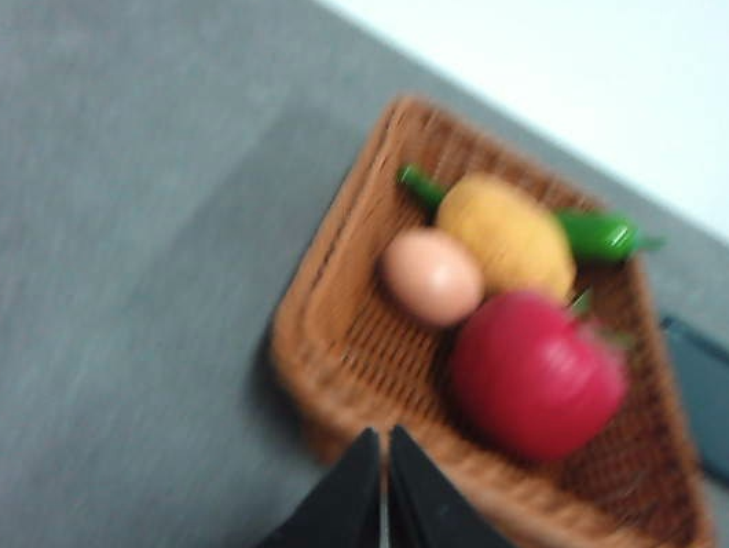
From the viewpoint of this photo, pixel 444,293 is 318 mm away.
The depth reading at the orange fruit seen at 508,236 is 348 mm.
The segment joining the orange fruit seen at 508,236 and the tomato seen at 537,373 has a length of 113 mm.
